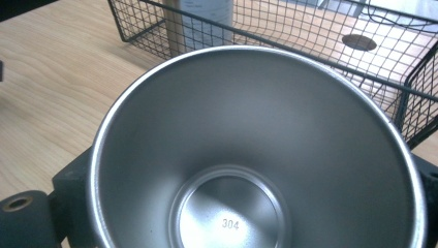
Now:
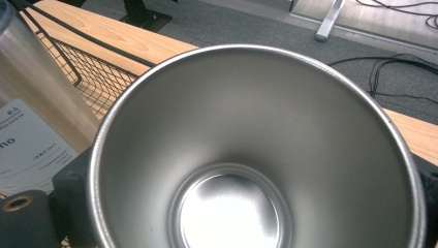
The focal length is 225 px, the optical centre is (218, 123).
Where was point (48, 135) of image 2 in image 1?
out of view
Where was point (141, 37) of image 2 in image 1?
out of view
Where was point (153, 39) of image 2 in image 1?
out of view
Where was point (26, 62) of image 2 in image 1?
out of view
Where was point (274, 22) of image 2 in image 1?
hidden
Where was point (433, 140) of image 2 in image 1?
out of view
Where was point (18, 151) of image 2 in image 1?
out of view
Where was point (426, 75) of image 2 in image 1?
out of view
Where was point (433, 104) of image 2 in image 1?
out of view
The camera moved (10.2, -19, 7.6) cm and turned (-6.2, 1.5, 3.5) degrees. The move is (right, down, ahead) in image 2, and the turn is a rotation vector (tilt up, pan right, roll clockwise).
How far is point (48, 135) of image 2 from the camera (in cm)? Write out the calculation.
Match in image 1: out of view, so can't triangulate
Depth by eye: about 13.9 cm
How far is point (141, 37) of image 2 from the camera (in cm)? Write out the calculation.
Match in image 1: out of view, so can't triangulate
Depth by eye: about 37.0 cm
